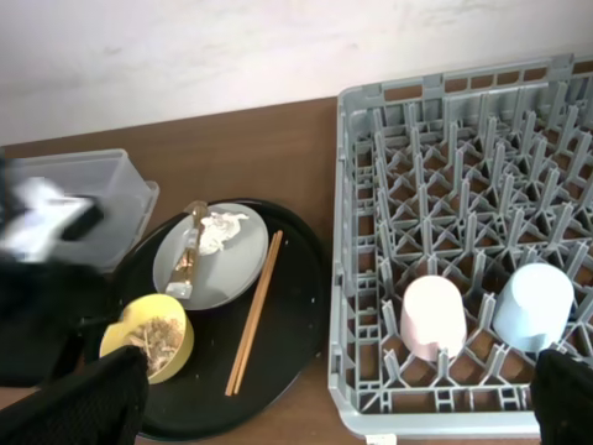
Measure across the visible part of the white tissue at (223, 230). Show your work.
Physical size ~ 5.7 cm
Edge pixels: (222, 248), (226, 212)
Size in the image = sqrt((226 - 222)**2 + (248 - 212)**2) = 36 px
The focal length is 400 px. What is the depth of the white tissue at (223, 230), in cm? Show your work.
Depth = focal length * physical size / size in the image = 400 * 5.7 / 36 = 63.3 cm
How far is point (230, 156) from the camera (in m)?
0.770
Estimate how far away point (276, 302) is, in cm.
56.1
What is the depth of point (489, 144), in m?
0.628
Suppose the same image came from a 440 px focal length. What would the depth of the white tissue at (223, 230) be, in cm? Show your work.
Depth = focal length * physical size / size in the image = 440 * 5.7 / 36 = 69.7 cm
